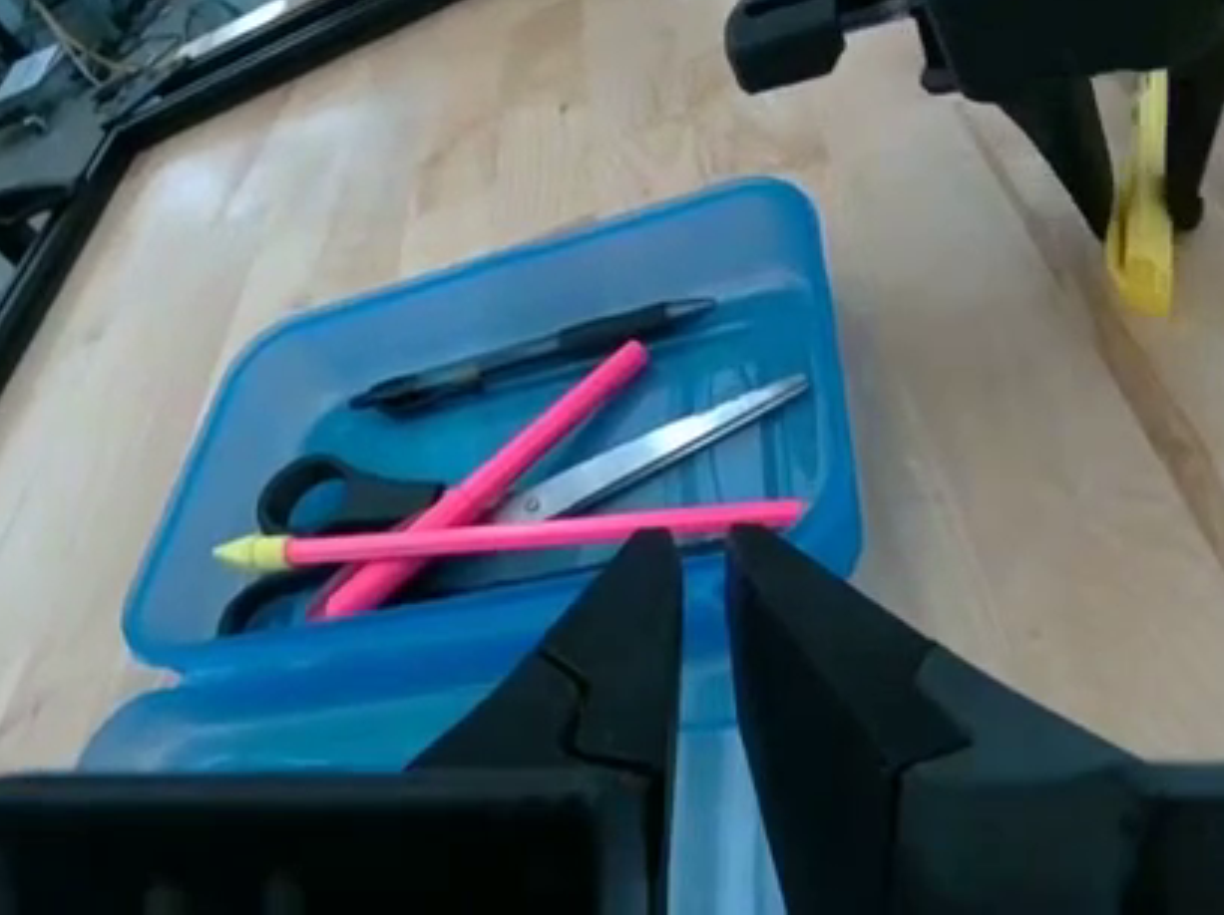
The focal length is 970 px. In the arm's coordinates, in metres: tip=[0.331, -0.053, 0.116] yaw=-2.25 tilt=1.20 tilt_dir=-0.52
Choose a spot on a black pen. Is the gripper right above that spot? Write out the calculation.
Black pen: at (534, 354)
Spot straight below the gripper: below the image
Offset right in the image ≈ -0.080 m
Offset up in the image ≈ 0.186 m
Image right, in the arm's axes = (cos(yaw), sin(yaw)) = (cos(-2.25), sin(-2.25)) = (-0.628, -0.778)
Image up, in the arm's axes = (-sin(yaw), cos(yaw)) = (0.778, -0.628)
Move = offset right × image right + offset up × image up = -0.080 × (-0.628, -0.778) + 0.186 × (0.778, -0.628) = (0.195, -0.055) m
New position = tip + move = (0.331, -0.053) + (0.195, -0.055) = (0.526, -0.108) m
Distance to move = √(0.195² + (-0.055)²) = 0.203 m
Lined up (within 0.02 m)? 0.203 ≥ 0.02, so no
